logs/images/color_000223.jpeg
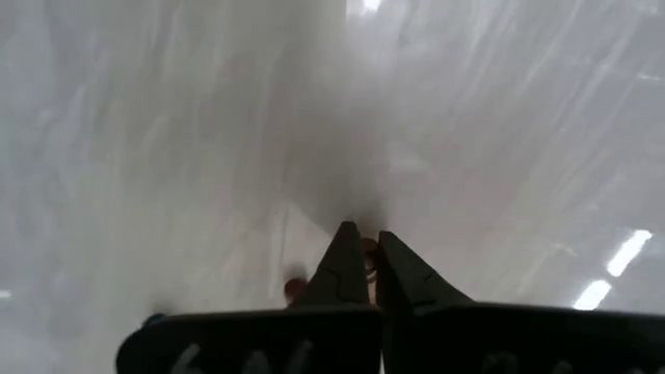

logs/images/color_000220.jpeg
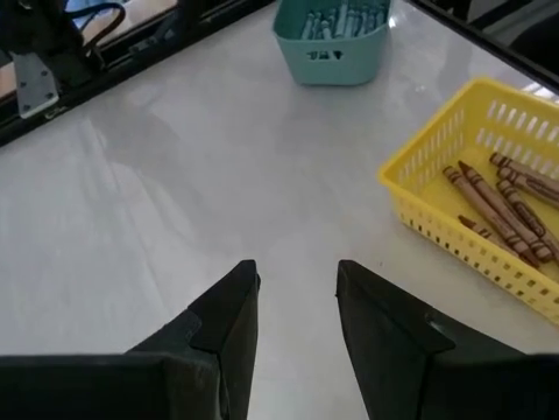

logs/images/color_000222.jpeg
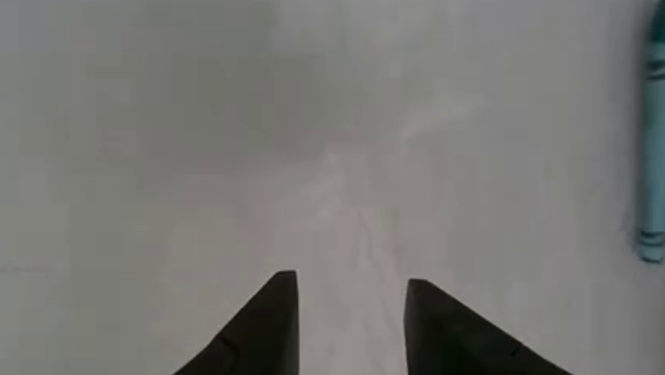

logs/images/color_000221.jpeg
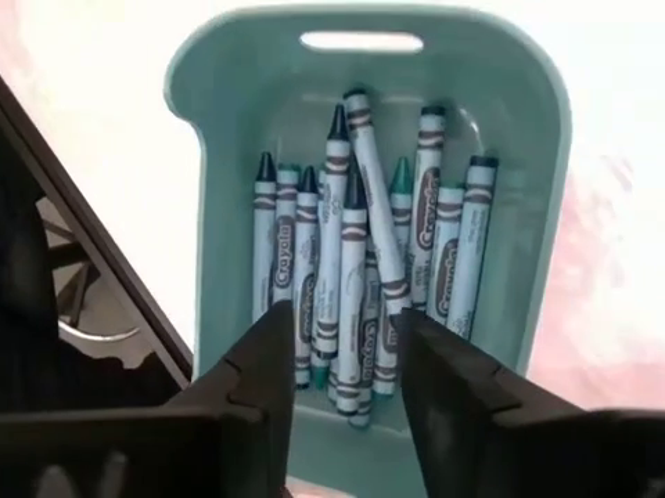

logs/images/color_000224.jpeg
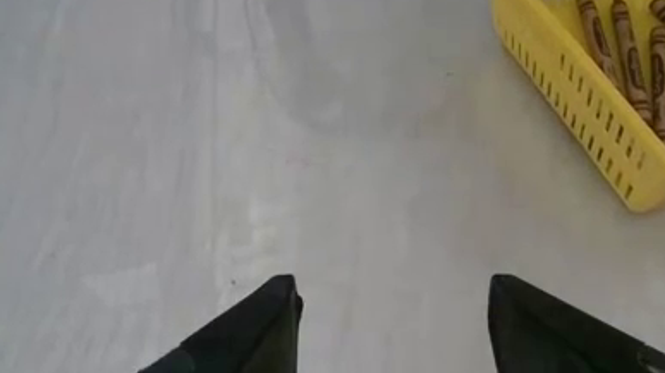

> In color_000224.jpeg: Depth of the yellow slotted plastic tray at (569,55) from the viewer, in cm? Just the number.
22.7
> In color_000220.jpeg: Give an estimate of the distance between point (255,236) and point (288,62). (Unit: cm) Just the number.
18.0
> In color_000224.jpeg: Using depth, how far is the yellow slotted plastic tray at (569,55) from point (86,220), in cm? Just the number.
22.8
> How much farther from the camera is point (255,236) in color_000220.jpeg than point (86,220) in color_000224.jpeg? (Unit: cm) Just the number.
4.4
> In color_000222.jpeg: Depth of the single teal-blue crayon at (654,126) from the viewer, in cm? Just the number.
17.9
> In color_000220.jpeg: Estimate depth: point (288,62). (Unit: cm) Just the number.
37.2
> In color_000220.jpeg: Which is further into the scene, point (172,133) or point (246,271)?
point (172,133)
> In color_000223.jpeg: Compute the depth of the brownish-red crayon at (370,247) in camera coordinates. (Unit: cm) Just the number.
9.1
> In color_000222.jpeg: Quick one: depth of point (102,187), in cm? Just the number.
14.3
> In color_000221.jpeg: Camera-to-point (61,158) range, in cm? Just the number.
19.8
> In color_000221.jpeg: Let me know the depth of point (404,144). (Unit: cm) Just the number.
15.8
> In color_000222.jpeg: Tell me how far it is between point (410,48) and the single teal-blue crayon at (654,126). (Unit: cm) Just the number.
9.2
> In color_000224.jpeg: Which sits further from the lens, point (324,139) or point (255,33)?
point (255,33)
